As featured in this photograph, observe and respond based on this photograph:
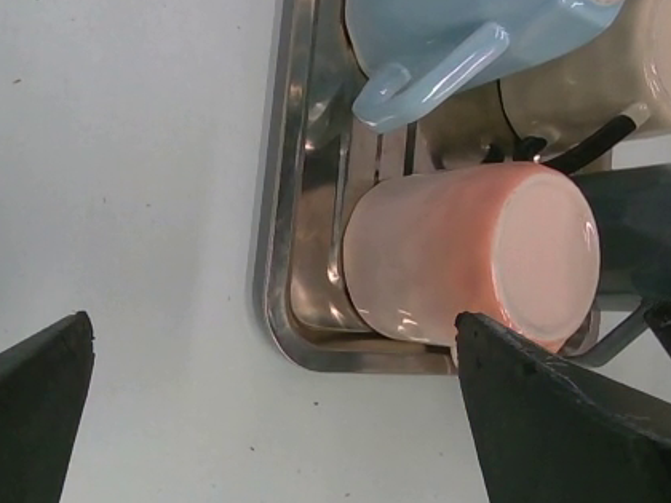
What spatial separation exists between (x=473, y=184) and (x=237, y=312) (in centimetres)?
11.9

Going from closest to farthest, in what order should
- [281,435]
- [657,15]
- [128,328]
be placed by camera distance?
1. [128,328]
2. [281,435]
3. [657,15]

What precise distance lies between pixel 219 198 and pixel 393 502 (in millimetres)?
192

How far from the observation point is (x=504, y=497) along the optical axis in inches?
4.81

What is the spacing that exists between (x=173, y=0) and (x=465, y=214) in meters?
0.156

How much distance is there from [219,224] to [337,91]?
0.094 meters

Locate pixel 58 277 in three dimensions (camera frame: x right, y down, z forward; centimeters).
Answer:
(-11.0, 1.0, 23.9)

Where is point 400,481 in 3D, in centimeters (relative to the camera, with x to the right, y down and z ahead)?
(3.5, 12.6, 34.5)

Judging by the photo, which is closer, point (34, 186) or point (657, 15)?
point (34, 186)

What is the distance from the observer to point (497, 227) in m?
0.256

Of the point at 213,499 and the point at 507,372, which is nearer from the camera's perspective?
the point at 507,372

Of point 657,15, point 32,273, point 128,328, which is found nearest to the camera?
point 32,273

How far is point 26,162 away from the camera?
0.232 m

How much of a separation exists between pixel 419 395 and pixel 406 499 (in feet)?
0.188

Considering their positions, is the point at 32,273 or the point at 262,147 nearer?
the point at 32,273

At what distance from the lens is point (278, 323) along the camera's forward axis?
0.288 meters

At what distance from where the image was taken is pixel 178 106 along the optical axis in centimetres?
26.9

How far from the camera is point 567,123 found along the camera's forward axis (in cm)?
36.6

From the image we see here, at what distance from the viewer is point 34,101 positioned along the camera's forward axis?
0.234 meters

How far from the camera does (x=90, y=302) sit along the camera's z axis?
247mm

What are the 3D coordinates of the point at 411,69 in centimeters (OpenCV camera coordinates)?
(3.4, -8.3, 29.0)

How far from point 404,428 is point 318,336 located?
8.3cm

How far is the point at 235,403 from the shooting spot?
28.5 cm
